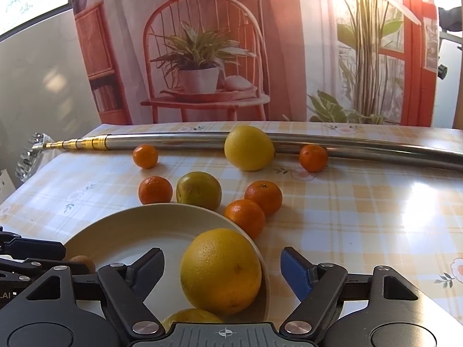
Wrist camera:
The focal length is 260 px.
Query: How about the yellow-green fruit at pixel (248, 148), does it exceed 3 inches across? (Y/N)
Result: N
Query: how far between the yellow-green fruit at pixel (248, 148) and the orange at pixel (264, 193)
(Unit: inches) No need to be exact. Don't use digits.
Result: three inches
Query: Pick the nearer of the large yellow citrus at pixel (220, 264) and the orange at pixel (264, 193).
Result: the large yellow citrus
